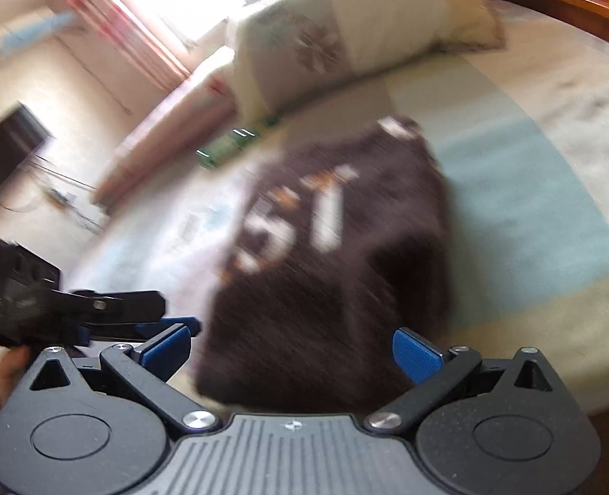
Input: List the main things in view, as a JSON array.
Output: ["robot gripper", "brown fuzzy cloth", "bed", "pillow", "green object", "curtain"]
Input: How far away does the spot at x=455, y=69 sit from the point where this was shot (centimeters)? No need to be exact.
Output: 45 cm
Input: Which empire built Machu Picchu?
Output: Machu Picchu was built by the Inca Empire.
Input: In this picture, how far from the camera is the spot at x=59, y=239 (centimeters)? No need to be exact.
Output: 174 cm
Input: Could you estimate how far the bed at x=537, y=202 is from the camera (centimeters)? No need to be exact.
Output: 23 cm
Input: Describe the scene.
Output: A black gripper with blue pads is in front of a dark brown, fuzzy folded cloth lying on a bed. The bed has a pale, multicoloured cover, with a pillow and a green object further back. A bright window with a checked curtain is in the background.
Input: need distance the bed at x=537, y=202 to the spot at x=59, y=239
Use centimeters. No need to be exact.
Output: 243 cm
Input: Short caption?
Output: Gripper over a folded brown cloth on a bed
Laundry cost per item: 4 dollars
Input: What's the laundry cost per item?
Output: The laundry cost is 4 dollars per item.
